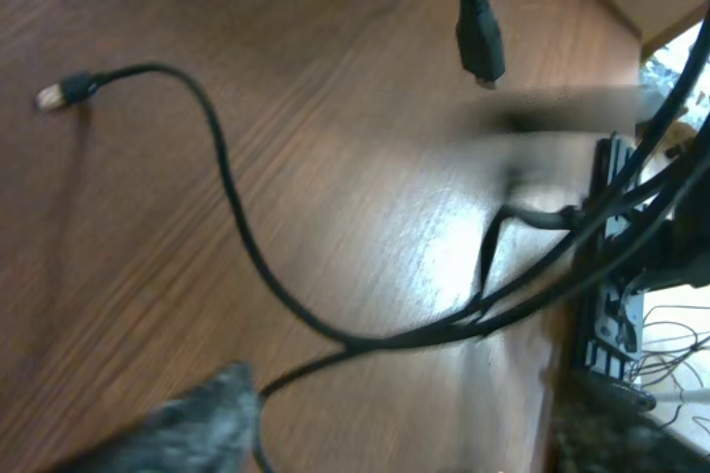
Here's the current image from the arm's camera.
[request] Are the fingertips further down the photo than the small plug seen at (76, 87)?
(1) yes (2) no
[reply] (1) yes
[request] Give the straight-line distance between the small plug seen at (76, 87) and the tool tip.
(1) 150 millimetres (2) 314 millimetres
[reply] (2) 314 millimetres
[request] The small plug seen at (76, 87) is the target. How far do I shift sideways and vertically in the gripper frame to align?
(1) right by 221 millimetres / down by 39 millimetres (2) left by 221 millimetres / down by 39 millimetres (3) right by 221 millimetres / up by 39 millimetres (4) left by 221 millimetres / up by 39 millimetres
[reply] (4) left by 221 millimetres / up by 39 millimetres
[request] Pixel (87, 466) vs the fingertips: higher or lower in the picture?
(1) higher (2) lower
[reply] (2) lower
